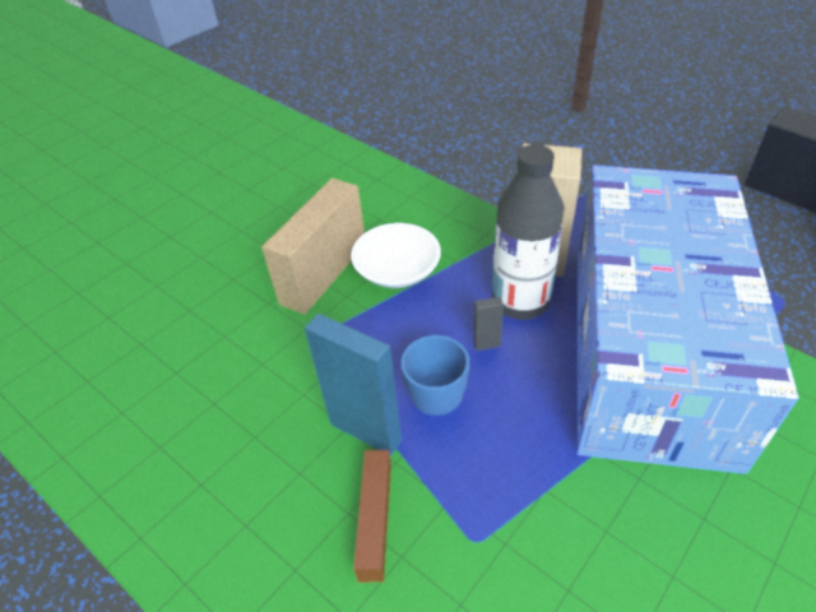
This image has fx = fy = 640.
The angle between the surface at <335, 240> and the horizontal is 90 deg.
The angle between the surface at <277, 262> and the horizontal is 90 deg.
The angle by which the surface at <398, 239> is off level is 51 deg.
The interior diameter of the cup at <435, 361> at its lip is 52mm.
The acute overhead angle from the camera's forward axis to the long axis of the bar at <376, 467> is 6 deg.
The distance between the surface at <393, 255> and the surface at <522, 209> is 191mm.
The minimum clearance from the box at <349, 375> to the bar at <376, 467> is 7mm.
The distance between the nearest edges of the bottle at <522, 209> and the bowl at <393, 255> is 57mm.
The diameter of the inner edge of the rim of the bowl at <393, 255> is 83mm.
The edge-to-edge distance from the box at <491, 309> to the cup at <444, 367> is 31mm.
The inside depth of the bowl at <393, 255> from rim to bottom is 24mm.
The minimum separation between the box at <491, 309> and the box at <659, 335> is 72mm.
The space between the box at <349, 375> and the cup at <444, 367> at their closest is 28mm.
